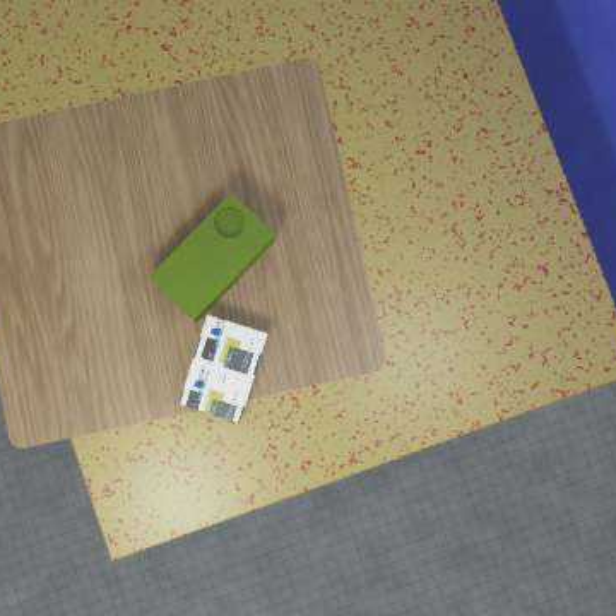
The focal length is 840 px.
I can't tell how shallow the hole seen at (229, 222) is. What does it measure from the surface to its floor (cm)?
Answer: 0.8
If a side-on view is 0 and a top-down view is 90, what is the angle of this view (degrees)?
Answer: 85
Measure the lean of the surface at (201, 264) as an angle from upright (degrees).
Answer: 90
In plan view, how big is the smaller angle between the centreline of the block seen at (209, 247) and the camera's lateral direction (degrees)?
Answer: 47
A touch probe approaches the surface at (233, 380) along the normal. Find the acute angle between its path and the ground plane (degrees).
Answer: 90
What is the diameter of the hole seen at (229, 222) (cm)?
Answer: 3.2
